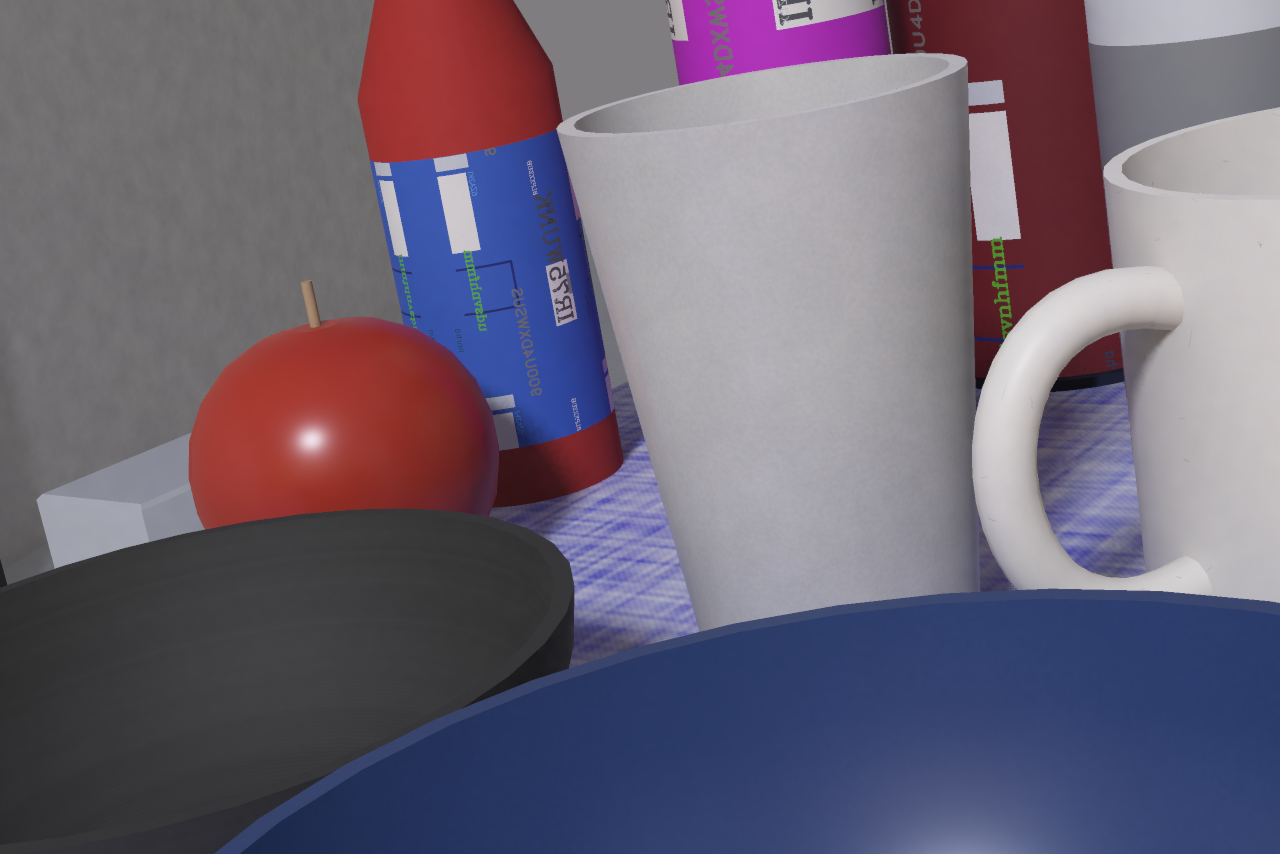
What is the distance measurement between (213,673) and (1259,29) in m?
0.241

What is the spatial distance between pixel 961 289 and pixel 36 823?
0.594ft

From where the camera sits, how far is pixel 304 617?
36.2 centimetres

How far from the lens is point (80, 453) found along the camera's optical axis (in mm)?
3941

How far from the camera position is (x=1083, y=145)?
49.3 cm

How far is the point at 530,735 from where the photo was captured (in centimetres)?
23.0

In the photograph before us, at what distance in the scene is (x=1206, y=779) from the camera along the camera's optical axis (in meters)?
0.223

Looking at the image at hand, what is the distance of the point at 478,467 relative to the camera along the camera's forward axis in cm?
43.2

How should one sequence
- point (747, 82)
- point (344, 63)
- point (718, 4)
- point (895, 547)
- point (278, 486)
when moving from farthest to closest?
point (344, 63)
point (718, 4)
point (278, 486)
point (747, 82)
point (895, 547)

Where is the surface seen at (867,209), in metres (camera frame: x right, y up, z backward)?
(0.036, 0.034, -0.314)

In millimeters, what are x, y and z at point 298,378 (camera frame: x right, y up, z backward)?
(-72, 10, -419)

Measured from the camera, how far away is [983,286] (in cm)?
51.3

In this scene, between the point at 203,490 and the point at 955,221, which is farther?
the point at 203,490

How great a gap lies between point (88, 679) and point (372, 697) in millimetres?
51

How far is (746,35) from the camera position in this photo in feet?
1.533

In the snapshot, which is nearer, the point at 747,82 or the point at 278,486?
the point at 747,82

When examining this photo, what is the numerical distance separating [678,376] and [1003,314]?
0.666 feet
